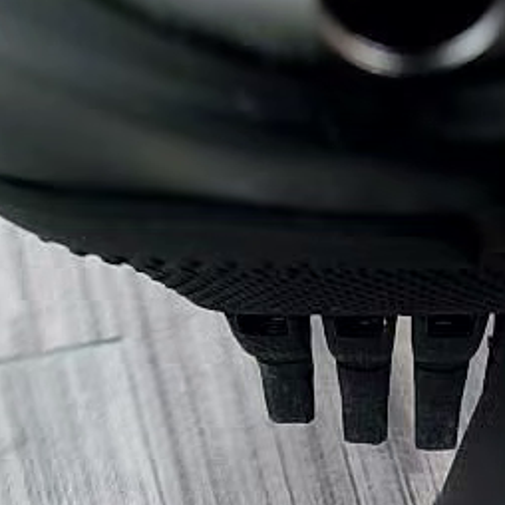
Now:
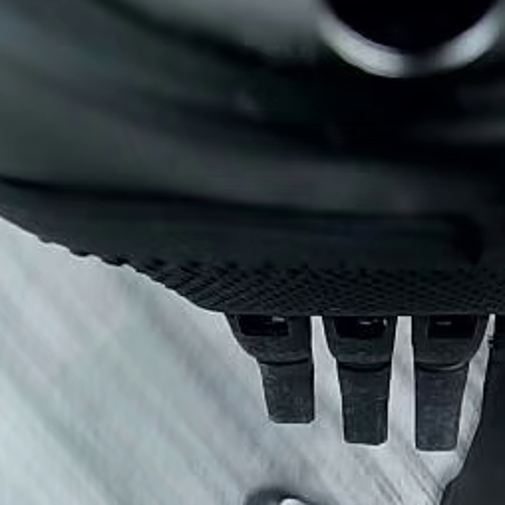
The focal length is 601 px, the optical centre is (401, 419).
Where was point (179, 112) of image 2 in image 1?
on the gripper
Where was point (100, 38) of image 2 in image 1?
on the gripper
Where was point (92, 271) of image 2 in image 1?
hidden
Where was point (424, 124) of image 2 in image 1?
on the gripper
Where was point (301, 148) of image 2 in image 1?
on the gripper
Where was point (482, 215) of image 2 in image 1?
on the gripper
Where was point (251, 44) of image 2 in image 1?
on the gripper
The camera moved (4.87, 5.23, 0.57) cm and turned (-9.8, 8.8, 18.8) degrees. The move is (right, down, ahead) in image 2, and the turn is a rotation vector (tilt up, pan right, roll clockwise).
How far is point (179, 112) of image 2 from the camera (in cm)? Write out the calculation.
Same point in image 1: it moves with the camera, so can't triangulate
Estimated depth ≈ 4.4 cm
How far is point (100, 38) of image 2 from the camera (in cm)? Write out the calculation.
Same point in image 1: it moves with the camera, so can't triangulate
Estimated depth ≈ 3.9 cm
